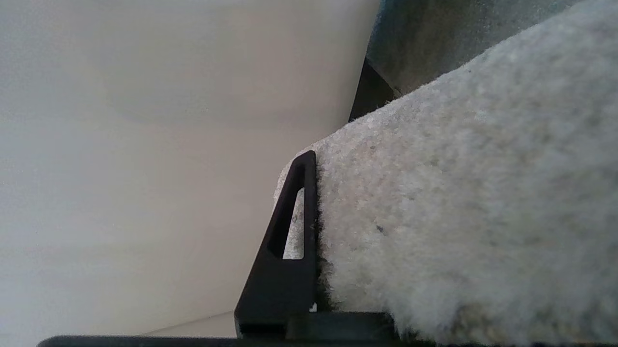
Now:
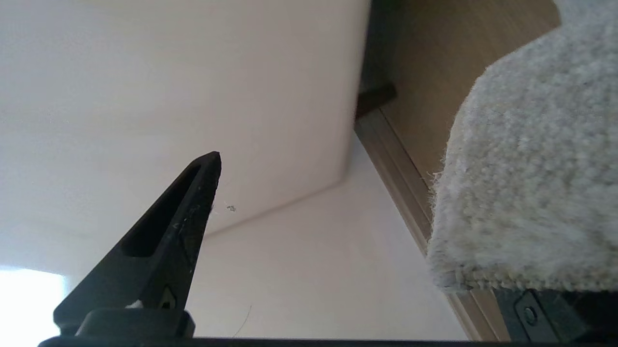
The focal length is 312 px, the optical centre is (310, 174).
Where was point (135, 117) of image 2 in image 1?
[97, 248]
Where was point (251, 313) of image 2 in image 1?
out of view
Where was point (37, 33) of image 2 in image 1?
[27, 194]
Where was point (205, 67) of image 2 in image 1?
[175, 218]
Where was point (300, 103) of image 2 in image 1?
[258, 242]
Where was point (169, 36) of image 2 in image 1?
[147, 199]
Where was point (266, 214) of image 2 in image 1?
[209, 319]
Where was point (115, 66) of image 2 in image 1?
[90, 215]
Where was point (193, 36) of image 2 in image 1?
[169, 200]
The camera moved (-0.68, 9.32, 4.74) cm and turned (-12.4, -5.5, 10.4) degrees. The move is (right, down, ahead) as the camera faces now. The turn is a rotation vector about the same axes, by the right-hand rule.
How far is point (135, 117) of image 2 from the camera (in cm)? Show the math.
Match in image 1: (97, 248)
Lens distortion: small
Without the rotation = (97, 248) rotated by (12.4, 5.5, -10.4) degrees = (154, 208)
Disparity in y = 208 - 117 = 91 px
Pixels from centre = 208 - 174 = 34 px
Depth = (focal length * move down - pixels from centre * move ahead) / disparity = (312 * 9.32 - 34 * 4.74) / 91 = (2907.84 - 161.16) / 91 = 2746.68 / 91 = 30.2 cm
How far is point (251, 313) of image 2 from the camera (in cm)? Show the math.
Match in image 1: out of view, so can't triangulate
Depth ≈ 55.2 cm
